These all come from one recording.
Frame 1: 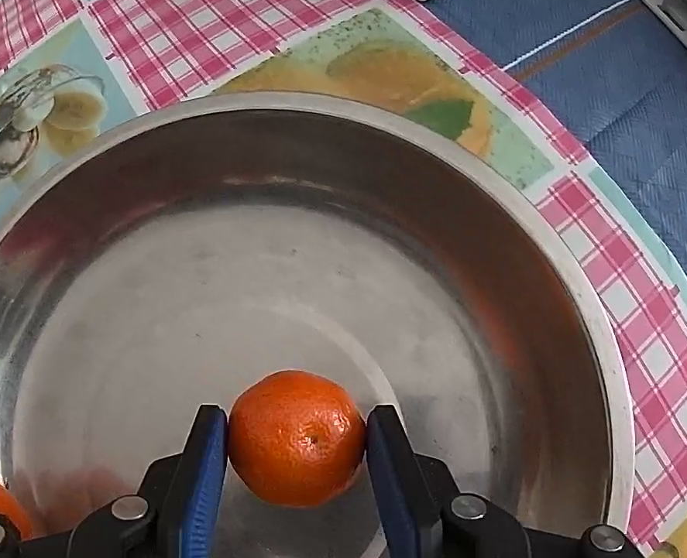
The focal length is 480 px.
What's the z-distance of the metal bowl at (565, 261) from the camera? 12.2cm
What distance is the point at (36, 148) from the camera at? 19.3cm
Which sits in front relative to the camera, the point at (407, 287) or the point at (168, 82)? the point at (407, 287)
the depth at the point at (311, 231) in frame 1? 16.3cm
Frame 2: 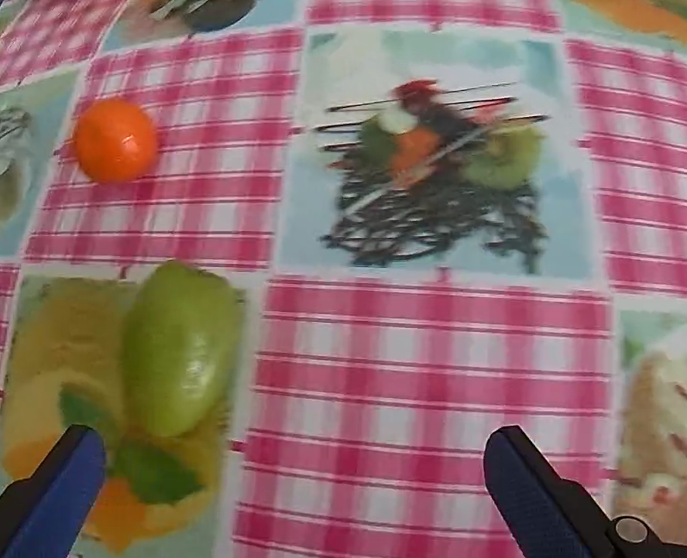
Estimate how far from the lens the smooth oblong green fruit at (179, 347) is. 13.2cm
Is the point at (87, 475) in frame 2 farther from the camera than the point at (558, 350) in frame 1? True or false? false
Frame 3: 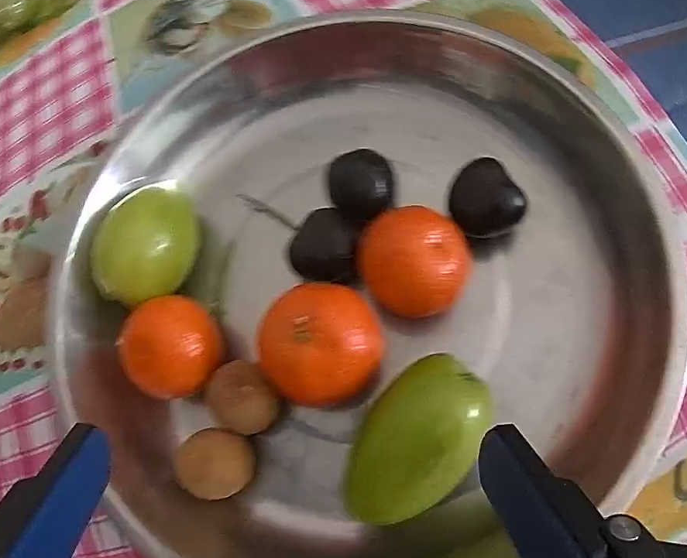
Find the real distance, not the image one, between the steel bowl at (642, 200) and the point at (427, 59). 10.6cm
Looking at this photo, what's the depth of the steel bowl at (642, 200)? 14.4cm
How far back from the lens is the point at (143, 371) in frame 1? 15.5cm
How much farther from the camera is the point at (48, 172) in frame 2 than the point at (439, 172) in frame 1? 6.6cm
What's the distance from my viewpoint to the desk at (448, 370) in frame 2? 15.0cm
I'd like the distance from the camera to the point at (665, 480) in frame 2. 12.7cm
